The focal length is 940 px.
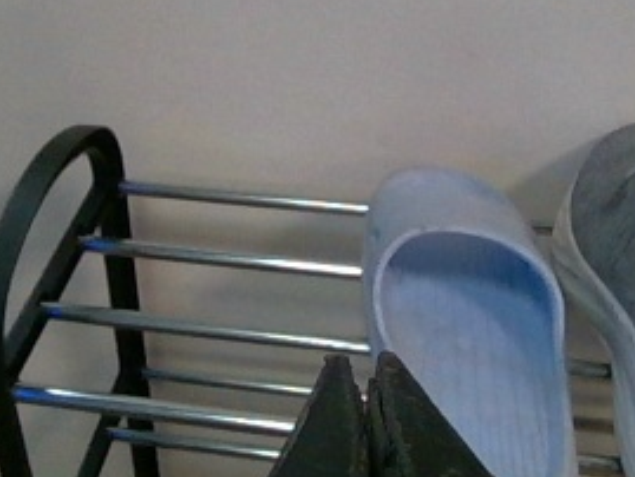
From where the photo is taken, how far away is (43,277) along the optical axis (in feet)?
1.62

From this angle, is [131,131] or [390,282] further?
[131,131]

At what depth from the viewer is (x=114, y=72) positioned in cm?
55.1

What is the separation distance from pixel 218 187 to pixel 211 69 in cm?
8.3

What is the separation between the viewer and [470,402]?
40.4cm

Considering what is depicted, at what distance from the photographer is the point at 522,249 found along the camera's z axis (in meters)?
0.42

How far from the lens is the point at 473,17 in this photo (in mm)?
500

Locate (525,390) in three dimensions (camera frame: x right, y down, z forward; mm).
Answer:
(88, 64, 408)

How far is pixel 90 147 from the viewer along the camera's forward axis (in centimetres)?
52.9

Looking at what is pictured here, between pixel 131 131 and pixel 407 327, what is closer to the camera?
pixel 407 327

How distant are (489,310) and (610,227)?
6.7 centimetres

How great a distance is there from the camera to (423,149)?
0.55 m

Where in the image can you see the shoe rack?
[38, 279]

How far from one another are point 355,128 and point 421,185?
83 mm

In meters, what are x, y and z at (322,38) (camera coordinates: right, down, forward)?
(0.002, -0.112, 0.519)

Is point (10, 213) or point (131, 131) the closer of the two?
point (10, 213)

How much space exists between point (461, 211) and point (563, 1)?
0.14m

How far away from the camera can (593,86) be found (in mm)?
514
